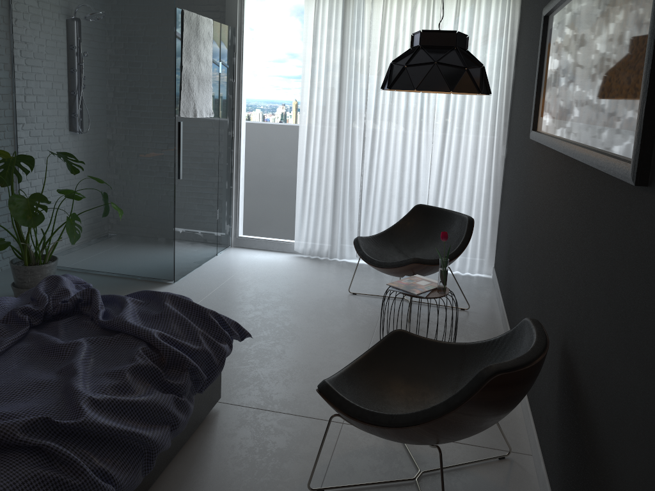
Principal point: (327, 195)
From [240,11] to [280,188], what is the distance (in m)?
1.69

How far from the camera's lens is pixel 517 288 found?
346cm

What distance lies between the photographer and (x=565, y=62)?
2536 millimetres

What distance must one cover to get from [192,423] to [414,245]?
2.49 metres

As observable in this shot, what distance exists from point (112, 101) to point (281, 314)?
2.08 meters

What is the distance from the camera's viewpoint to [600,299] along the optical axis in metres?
1.71

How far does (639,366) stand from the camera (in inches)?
52.6

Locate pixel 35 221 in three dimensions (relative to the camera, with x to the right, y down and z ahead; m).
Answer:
(-1.80, 0.16, 3.47)

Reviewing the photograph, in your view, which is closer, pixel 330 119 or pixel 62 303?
pixel 62 303

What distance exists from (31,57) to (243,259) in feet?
7.89

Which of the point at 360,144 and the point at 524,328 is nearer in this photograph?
the point at 524,328

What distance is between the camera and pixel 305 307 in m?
4.10

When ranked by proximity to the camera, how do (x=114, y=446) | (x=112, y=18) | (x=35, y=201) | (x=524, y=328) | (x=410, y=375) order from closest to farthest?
(x=114, y=446)
(x=524, y=328)
(x=410, y=375)
(x=35, y=201)
(x=112, y=18)

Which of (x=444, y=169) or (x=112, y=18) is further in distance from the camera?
(x=444, y=169)

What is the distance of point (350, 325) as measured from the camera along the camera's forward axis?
383 cm

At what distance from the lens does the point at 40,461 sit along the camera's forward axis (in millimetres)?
1516

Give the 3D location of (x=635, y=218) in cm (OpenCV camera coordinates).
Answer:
(79, 6, 146)

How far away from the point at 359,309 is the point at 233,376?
51.6 inches

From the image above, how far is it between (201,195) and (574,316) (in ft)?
11.4

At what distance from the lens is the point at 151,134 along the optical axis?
4.31m

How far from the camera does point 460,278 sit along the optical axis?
4976 mm

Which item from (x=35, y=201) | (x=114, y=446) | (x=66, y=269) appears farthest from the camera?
(x=66, y=269)

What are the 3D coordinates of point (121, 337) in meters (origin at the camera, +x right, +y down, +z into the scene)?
(-0.78, 0.54, 2.13)
